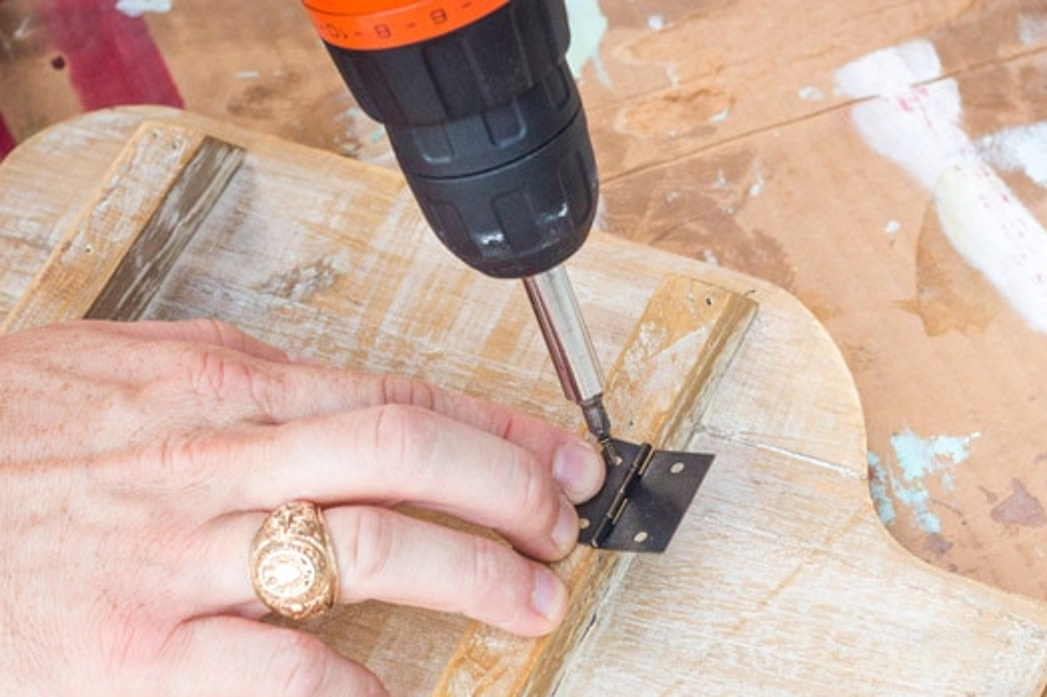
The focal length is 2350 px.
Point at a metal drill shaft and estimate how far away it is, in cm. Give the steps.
Location: (571, 351)
Edges: (543, 273), (611, 461)
Size in pixels = √((611 − 543)² + (461 − 273)²) = 200 px
Physical size ≈ 4.4 cm
Distance = focal length × physical size / size in pixels = 2350 × 4.4 / 200 = 51.7 cm
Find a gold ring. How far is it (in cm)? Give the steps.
Location: (295, 561)
Edges: (289, 503), (299, 619)
Size in pixels = √((299 − 289)² + (619 − 503)²) = 116 px
Physical size ≈ 2.6 cm
Distance = focal length × physical size / size in pixels = 2350 × 2.6 / 116 = 52.7 cm
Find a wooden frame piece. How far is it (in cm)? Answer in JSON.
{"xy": [535, 665], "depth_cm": 53.1}
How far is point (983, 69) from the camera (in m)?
0.657
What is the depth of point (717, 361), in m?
0.586
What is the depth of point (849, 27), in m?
0.674
